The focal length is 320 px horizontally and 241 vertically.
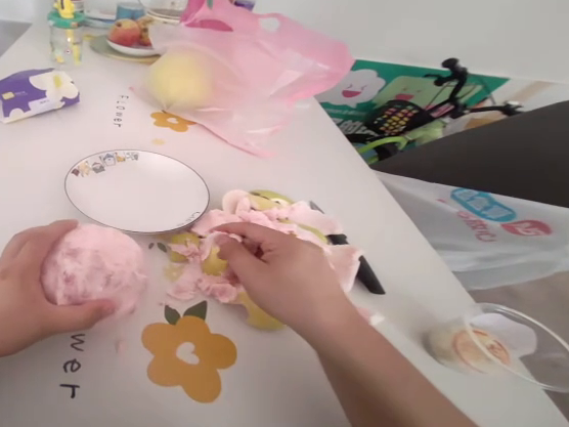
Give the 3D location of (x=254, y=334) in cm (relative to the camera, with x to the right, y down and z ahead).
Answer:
(-3.0, 17.1, 38.0)

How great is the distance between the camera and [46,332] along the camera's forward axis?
18.8 centimetres

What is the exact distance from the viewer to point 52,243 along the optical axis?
0.221m

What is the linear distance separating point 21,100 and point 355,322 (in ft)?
1.988

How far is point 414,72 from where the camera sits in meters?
1.573

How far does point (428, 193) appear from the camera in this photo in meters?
0.964

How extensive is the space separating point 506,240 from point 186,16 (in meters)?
0.836

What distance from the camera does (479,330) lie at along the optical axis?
0.479 metres

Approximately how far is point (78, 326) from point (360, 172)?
24.56 inches

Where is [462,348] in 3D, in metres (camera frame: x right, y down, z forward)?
(0.155, 0.178, 0.460)

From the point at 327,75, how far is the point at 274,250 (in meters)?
0.408

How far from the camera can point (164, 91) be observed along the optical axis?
1.920 feet

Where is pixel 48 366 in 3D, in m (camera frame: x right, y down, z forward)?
(-0.196, 0.194, 0.243)

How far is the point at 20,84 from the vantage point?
1.374 feet

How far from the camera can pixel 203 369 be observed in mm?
324

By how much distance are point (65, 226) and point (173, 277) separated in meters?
0.171

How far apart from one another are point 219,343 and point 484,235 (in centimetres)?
66.9

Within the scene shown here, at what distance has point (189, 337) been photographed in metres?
0.338
